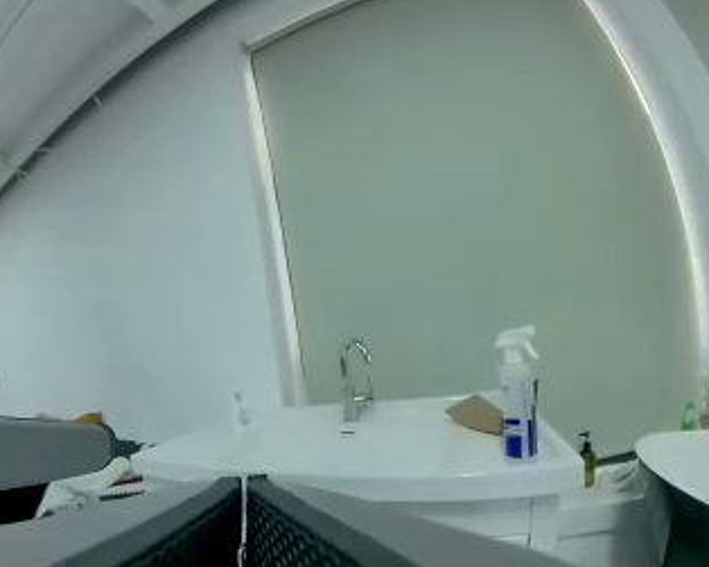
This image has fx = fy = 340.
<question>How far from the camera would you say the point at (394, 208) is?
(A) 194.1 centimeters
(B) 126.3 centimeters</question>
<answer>(B)</answer>
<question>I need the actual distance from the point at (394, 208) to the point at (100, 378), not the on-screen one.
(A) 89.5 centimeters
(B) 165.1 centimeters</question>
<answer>(B)</answer>
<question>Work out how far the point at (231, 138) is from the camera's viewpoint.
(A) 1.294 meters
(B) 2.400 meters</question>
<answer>(A)</answer>
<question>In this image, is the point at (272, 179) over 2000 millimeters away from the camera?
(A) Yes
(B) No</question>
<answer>(B)</answer>
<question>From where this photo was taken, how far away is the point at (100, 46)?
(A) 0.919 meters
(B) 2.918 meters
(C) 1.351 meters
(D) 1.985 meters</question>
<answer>(C)</answer>
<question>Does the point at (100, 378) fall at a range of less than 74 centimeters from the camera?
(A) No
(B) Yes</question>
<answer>(A)</answer>
